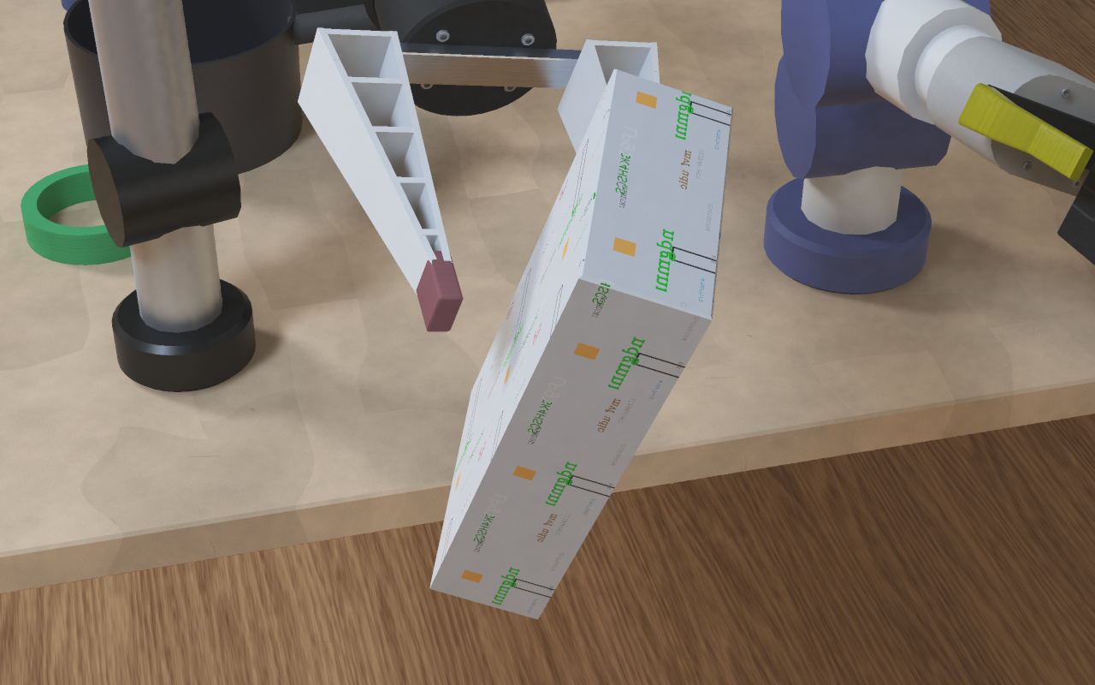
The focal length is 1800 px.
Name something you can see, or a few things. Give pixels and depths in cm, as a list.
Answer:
- box (588, 343): 52.9 cm

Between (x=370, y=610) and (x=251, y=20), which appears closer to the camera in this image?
(x=251, y=20)

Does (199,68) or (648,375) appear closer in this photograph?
(648,375)

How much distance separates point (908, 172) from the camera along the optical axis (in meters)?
1.339

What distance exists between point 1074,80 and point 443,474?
0.418 meters

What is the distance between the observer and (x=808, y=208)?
121.3 cm

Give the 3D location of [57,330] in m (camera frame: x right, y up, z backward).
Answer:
(-0.317, 0.008, -1.167)

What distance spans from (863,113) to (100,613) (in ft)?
3.420

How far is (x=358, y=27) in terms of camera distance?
132.3 cm

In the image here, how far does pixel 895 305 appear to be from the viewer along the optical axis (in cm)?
119.7

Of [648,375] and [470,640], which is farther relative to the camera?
[470,640]

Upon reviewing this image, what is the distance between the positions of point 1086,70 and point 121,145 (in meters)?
2.123

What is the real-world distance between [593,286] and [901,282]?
73.4cm

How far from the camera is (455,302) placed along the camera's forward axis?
0.597 m

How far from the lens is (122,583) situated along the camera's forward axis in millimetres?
1869

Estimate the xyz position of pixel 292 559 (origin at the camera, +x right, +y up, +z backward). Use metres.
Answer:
(-0.268, -0.229, -1.901)

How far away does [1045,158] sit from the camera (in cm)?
80.8

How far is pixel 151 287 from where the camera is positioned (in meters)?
1.088
